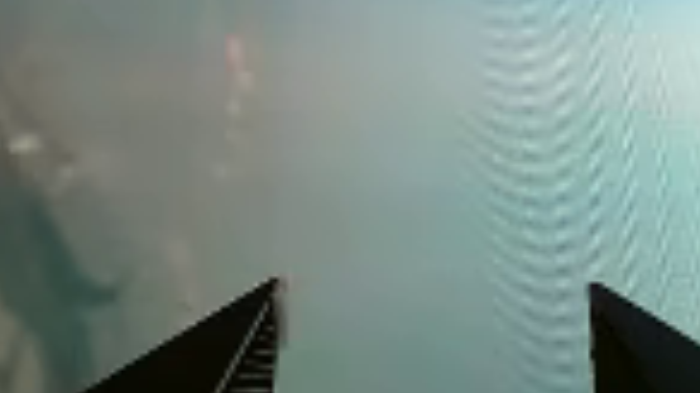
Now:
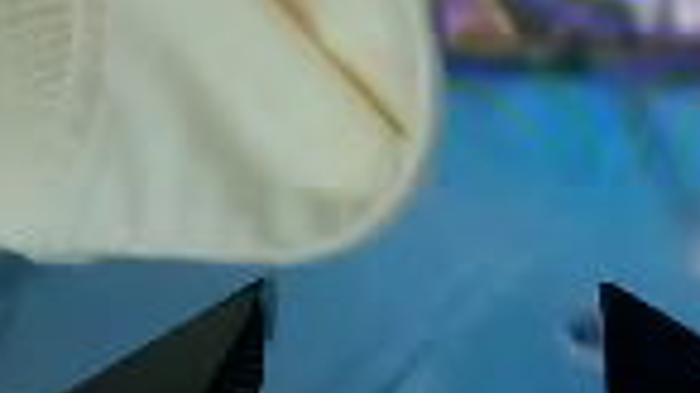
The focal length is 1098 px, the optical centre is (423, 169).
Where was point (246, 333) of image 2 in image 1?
on the gripper
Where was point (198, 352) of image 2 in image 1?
on the gripper
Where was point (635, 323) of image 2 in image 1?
on the gripper
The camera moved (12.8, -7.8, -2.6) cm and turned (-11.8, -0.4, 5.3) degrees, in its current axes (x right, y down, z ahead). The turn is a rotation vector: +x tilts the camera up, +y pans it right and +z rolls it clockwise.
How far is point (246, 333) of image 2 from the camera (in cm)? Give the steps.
Match in image 1: it moves with the camera, so can't triangulate
Depth ≈ 17.7 cm
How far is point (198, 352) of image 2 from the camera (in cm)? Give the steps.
Match in image 1: it moves with the camera, so can't triangulate
Depth ≈ 16.3 cm
